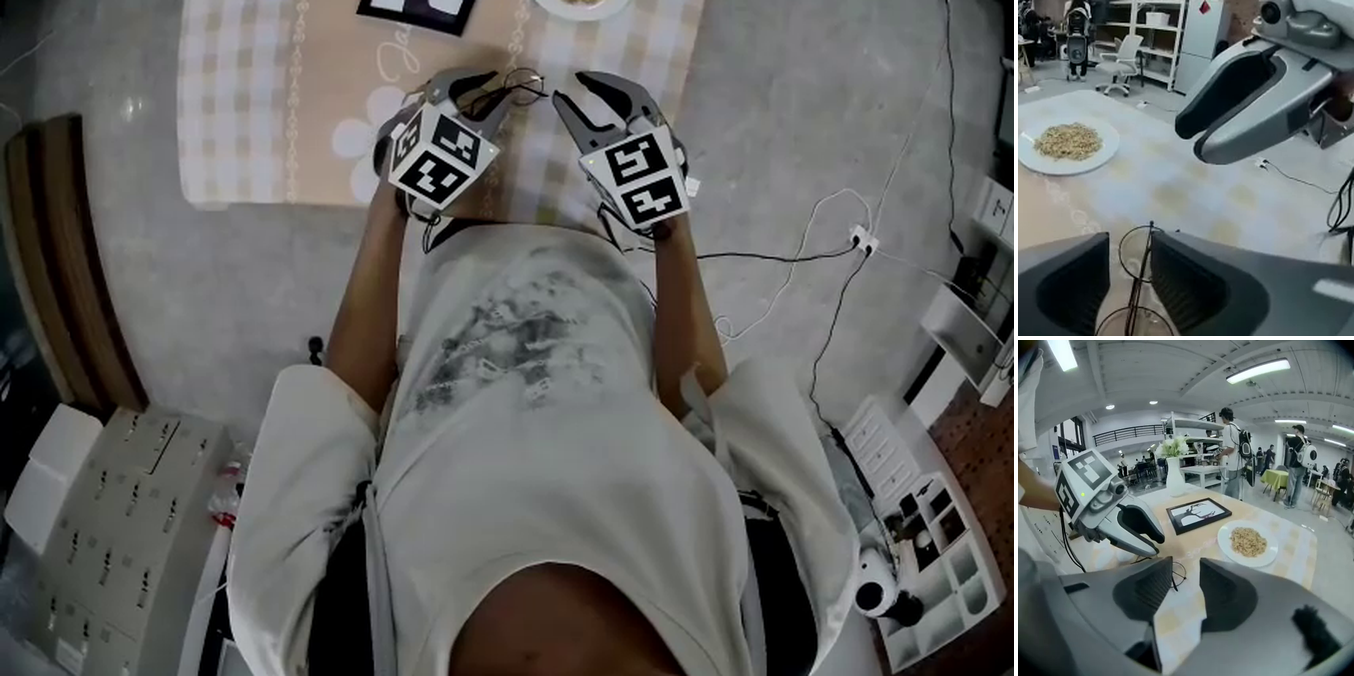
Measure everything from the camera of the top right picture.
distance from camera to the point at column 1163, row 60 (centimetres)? The point at column 1163, row 60 sits about 309.3 cm away.
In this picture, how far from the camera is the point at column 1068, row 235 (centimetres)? I'd estimate 14.8 cm.
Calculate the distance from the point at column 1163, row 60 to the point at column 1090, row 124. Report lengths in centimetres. Around 338.2 cm.
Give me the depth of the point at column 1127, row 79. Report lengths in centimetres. Depth: 274.2 cm.
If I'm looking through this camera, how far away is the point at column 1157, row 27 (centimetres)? About 259.8 cm.
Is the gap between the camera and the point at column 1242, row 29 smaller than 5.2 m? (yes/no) yes
